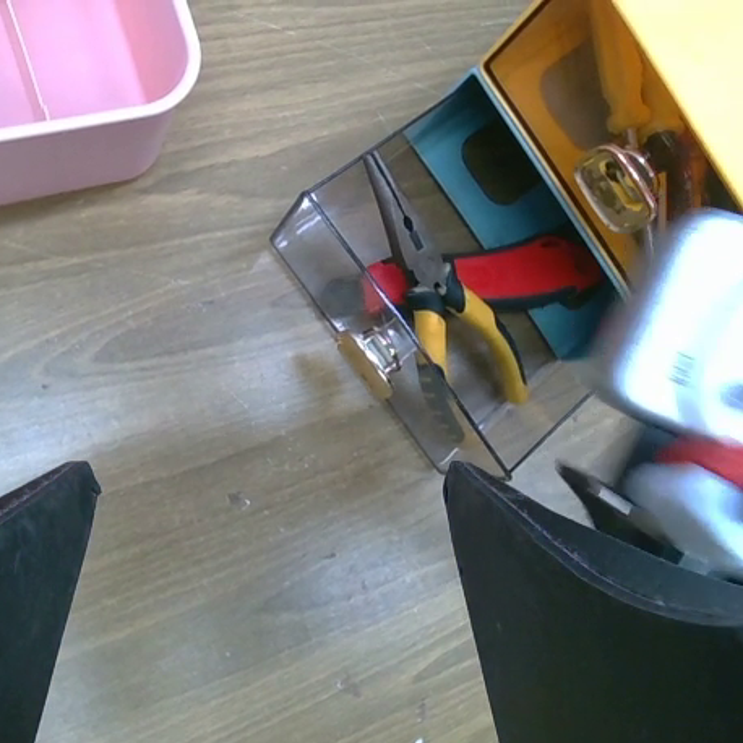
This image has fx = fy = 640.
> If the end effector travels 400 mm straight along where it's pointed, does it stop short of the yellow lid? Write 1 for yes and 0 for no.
0
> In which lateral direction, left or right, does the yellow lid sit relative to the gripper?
Right.
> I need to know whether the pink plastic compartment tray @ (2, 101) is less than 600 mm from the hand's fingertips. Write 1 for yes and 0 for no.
1
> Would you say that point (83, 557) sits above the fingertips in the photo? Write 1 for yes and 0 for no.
0.
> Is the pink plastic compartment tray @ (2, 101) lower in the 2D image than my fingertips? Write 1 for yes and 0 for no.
0.
